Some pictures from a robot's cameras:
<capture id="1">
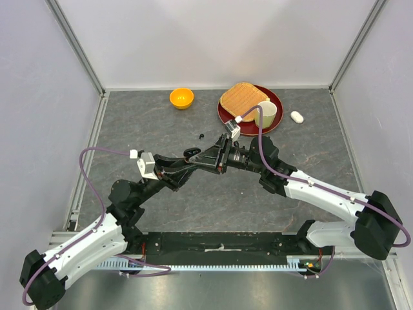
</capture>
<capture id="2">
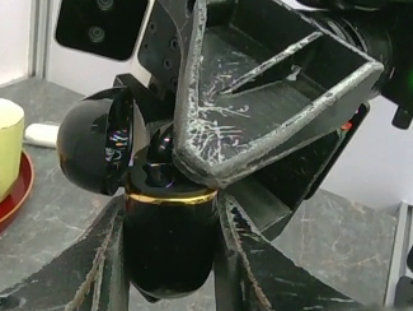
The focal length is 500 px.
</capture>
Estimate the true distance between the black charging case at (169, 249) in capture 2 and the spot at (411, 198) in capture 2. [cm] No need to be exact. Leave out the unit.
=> 77
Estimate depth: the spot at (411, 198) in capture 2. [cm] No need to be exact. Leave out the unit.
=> 81
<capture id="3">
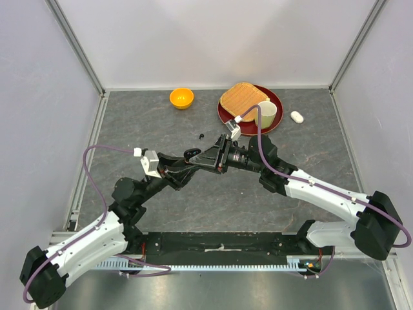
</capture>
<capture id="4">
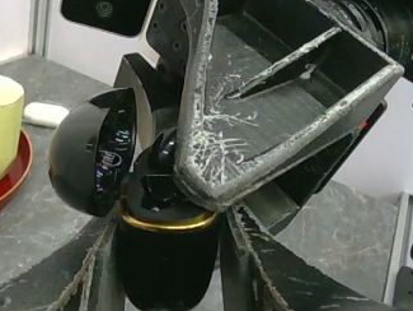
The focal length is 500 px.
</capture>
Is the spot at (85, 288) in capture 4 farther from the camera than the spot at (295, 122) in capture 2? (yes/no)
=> No.
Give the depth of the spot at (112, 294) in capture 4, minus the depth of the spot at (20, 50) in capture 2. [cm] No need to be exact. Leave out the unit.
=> -84
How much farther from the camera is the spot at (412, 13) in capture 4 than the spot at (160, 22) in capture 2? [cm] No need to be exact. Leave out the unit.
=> 4
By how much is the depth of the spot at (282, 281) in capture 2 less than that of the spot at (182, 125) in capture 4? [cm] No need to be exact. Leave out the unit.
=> 4
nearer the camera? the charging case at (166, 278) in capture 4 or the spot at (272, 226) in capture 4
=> charging case at (166, 278) in capture 4
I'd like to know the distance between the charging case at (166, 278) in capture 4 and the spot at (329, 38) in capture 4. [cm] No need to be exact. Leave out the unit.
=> 9
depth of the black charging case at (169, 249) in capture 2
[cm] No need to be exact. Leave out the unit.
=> 12
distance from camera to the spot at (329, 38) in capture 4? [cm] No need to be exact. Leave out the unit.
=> 16
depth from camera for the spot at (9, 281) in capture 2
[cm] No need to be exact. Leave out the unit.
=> 50
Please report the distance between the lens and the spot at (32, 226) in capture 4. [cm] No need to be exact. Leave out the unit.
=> 54
